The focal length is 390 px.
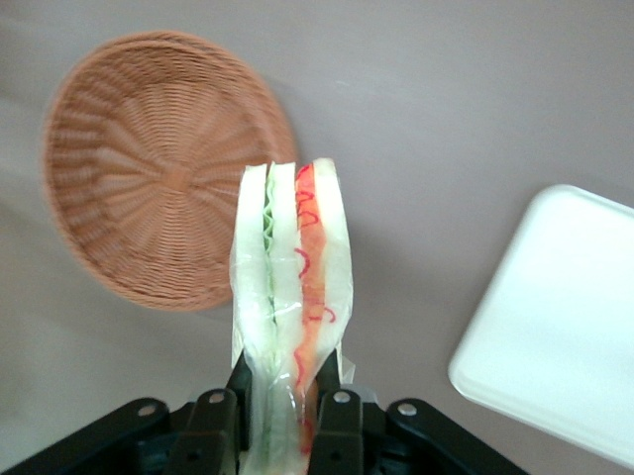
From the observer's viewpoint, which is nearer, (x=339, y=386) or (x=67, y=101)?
(x=339, y=386)

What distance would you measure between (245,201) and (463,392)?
39.9cm

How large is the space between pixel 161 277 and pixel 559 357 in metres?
0.477

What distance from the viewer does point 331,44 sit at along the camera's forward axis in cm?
41.2

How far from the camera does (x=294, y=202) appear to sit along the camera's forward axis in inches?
7.57

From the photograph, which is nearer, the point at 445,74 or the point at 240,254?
the point at 240,254

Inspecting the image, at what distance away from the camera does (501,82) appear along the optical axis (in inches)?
15.70

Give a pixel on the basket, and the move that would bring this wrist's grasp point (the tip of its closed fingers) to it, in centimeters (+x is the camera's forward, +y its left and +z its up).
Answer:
[158,169], offset (29.0, 17.8, 13.9)

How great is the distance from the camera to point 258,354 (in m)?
0.148

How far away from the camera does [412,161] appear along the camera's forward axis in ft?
1.396

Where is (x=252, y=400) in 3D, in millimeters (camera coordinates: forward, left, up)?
(135, 24, -56)

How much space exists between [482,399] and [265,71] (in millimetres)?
462

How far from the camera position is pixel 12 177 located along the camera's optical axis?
492mm

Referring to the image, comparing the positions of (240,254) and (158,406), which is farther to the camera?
(240,254)

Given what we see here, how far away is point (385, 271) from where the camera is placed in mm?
453

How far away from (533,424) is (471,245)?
235 mm

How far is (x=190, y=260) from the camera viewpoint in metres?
0.466

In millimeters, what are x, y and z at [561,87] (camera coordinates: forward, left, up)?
(392, -248, 160)

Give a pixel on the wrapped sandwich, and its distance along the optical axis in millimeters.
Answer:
[292, 297], 162 millimeters
